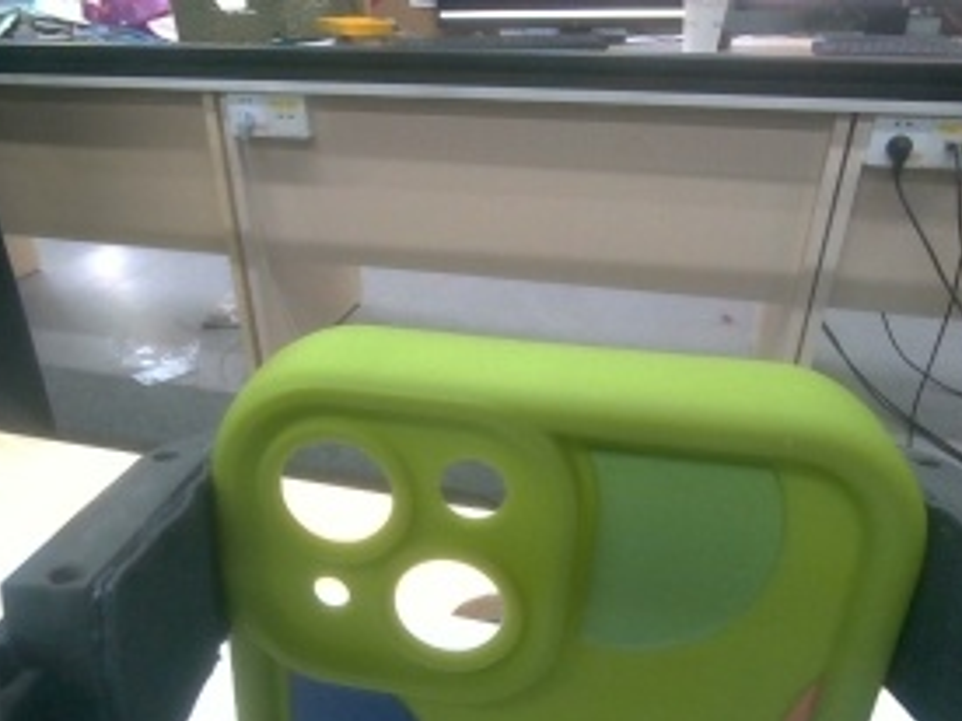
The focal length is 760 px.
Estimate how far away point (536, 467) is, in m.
0.08
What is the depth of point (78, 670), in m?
0.07
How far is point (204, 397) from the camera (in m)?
1.78
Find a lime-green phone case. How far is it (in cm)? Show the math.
Position in the image: (571, 659)
Edge pixels: (225, 582), (911, 582)
Size in pixels = 911 − 225 = 686 px
True size ≈ 7.6 cm
Distance from the camera = focal length × true size / size in pixels = 760 × 7.6 / 686 = 8.4 cm
